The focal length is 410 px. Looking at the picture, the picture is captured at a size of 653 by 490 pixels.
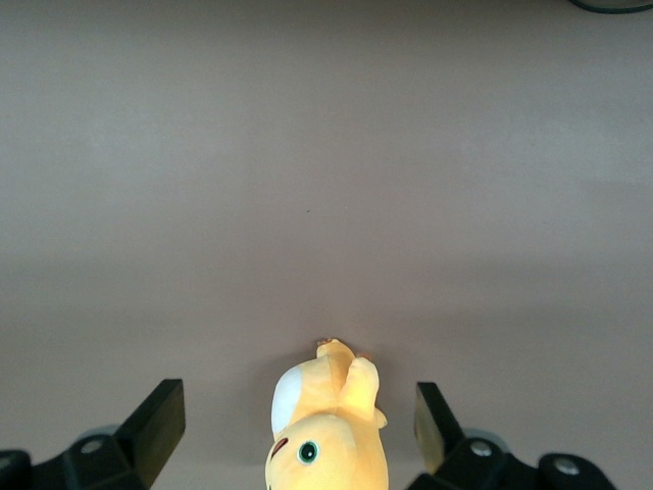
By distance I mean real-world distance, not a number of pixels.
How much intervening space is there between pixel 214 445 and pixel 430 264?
391 mm

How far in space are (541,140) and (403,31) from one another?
8.77 inches

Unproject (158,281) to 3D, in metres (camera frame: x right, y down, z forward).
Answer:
(-0.235, 0.053, 0.547)

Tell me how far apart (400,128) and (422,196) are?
0.09 meters

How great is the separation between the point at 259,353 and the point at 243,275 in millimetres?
111

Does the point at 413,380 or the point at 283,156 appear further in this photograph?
the point at 413,380

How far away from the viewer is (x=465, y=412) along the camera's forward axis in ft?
1.92

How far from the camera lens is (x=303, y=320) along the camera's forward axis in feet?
1.79

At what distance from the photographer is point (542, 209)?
529 millimetres

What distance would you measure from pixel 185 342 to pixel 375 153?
362 mm

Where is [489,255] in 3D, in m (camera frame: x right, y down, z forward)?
(0.206, 0.018, 0.534)

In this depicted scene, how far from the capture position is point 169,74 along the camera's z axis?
20.29 inches

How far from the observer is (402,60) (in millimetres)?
510

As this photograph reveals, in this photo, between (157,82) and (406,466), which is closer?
(157,82)

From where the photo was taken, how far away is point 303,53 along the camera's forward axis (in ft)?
1.67

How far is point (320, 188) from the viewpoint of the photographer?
0.53m

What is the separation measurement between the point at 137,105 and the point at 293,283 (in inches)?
11.98

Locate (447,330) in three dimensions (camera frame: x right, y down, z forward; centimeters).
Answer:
(15.5, 11.9, 54.7)

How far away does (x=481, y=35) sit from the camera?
508mm

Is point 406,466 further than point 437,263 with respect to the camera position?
Yes

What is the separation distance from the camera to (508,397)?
558 millimetres
